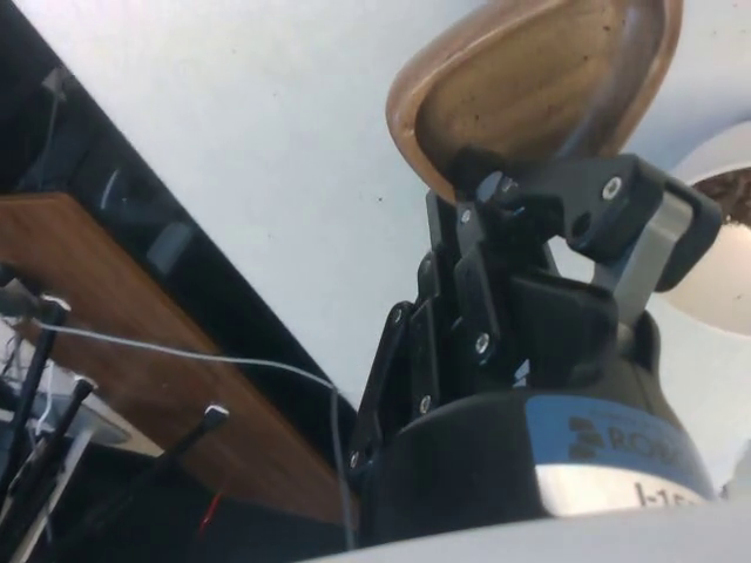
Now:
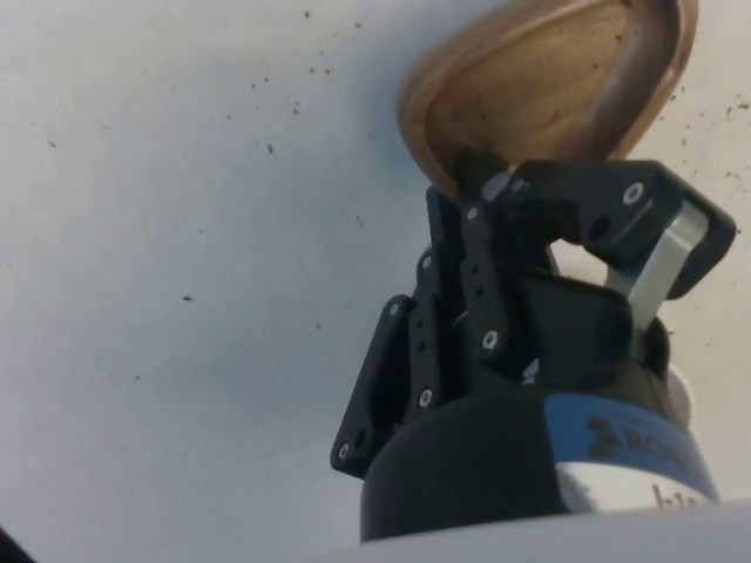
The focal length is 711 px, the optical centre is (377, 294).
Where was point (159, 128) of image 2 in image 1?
out of view
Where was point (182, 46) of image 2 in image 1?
out of view
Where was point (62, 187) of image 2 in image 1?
[310, 19]
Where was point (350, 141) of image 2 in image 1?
out of view
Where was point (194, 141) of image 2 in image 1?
out of view
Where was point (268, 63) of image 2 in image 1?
out of view
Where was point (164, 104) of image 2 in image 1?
out of view
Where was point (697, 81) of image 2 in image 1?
out of view
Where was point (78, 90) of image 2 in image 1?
out of view
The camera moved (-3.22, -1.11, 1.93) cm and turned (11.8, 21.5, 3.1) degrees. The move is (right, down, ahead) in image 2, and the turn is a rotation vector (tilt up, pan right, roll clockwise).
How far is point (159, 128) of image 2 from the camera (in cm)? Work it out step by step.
Match in image 1: out of view, so can't triangulate
Estimated depth ≈ 30.0 cm
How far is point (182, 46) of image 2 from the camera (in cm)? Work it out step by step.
Match in image 1: out of view, so can't triangulate
Estimated depth ≈ 27.6 cm
